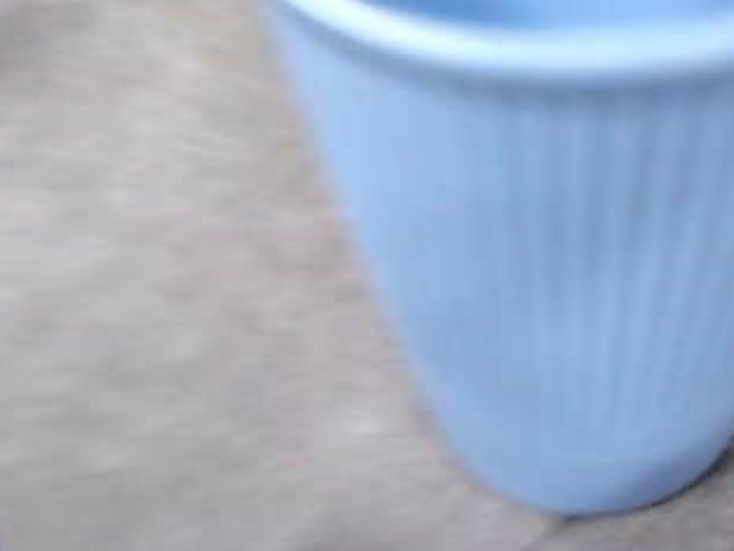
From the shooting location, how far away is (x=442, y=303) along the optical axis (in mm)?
135

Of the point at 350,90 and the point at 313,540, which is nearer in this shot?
the point at 350,90

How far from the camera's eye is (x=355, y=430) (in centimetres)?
19.4

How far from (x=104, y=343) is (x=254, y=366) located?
33mm

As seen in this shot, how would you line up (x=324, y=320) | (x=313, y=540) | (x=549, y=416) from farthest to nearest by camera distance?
(x=324, y=320) → (x=313, y=540) → (x=549, y=416)

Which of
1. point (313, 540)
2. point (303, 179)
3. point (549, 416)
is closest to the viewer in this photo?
point (549, 416)

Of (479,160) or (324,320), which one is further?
(324,320)

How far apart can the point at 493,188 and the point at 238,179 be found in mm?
142

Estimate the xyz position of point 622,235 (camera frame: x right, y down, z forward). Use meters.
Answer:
(0.026, -0.004, 0.109)

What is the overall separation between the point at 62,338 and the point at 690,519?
0.421 feet

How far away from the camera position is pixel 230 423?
199 millimetres

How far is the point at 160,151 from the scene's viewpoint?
0.253 m

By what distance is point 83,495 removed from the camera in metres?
0.193

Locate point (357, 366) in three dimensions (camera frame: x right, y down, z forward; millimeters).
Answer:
(-2, 18, 204)

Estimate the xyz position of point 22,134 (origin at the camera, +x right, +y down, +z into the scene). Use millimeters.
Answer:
(-84, -34, 263)

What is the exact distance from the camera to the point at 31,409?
0.681 feet

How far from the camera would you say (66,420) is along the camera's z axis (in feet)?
0.671

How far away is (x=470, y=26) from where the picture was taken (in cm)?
16.8

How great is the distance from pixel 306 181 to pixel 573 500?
0.101m

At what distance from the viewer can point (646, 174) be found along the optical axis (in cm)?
10.1

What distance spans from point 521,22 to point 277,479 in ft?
0.292

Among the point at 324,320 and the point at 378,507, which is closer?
the point at 378,507

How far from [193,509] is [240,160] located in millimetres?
90
